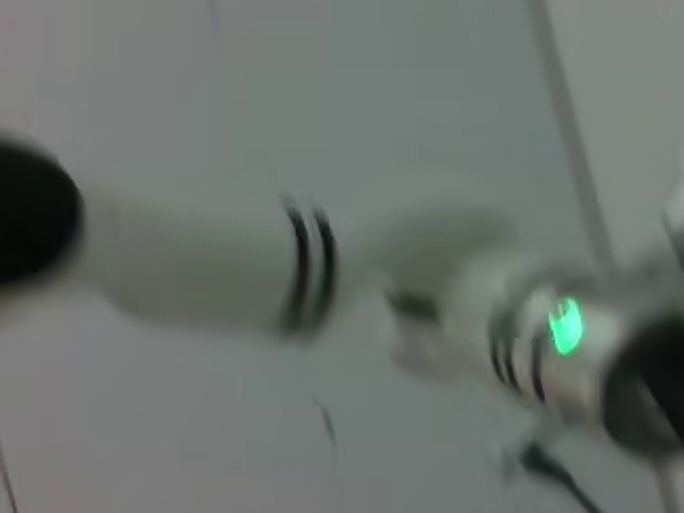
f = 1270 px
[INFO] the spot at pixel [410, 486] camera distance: 1.49 m
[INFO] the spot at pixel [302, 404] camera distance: 1.51 m
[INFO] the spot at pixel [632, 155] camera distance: 1.33 m
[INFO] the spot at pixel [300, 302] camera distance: 0.56 m
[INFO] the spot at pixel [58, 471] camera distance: 1.52 m
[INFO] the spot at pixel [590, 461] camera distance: 1.48 m
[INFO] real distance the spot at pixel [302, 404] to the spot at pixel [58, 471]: 0.29 m
